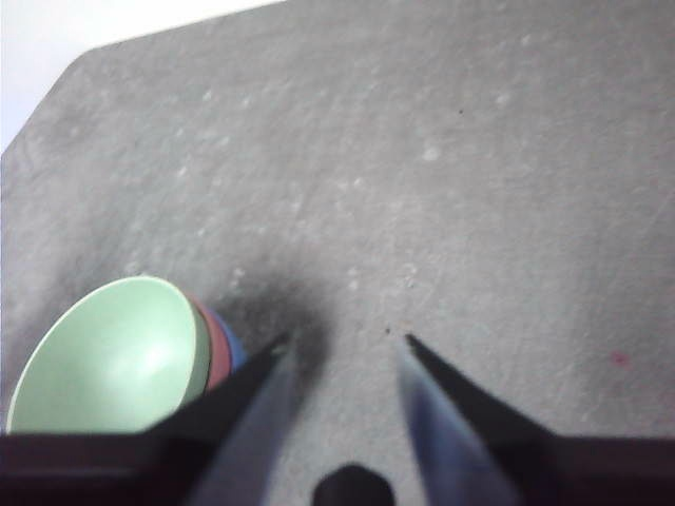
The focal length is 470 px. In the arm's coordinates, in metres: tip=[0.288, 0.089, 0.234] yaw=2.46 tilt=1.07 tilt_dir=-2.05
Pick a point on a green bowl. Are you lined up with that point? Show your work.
Green bowl: at (124, 357)
Spot straight below the gripper: (461, 499)
Error right in the image ≈ -0.232 m
Error up in the image ≈ 0.097 m
Image right, in the arm's axes = (cos(yaw), sin(yaw)) = (cos(2.46), sin(2.46)) = (-0.777, 0.630)
Image up, in the arm's axes = (-sin(yaw), cos(yaw)) = (-0.630, -0.777)
Move = error right * image right + error up * image up = -0.232 * (-0.777, 0.630) + 0.097 * (-0.630, -0.777) = (0.119, -0.222) m
New position = tip + move = (0.288, 0.089) + (0.119, -0.222) = (0.407, -0.133) m
Distance to move = sqrt(0.119^2 + (-0.222)^2) = 0.252 m
Lined up (within 0.02 m)? 0.252 >= 0.02, so no
